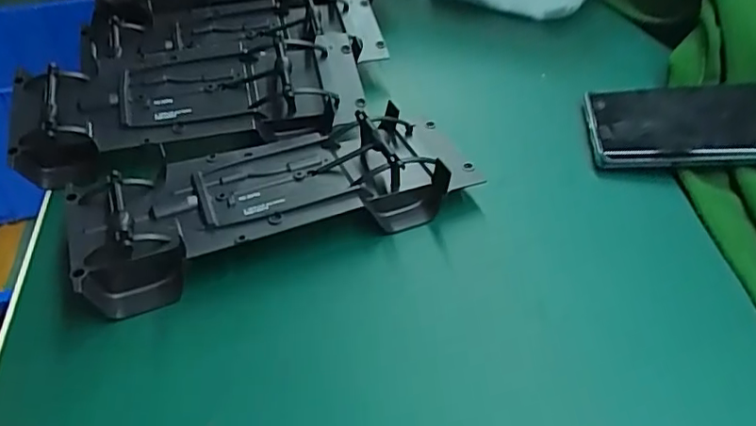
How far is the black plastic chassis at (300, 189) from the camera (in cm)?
28.7
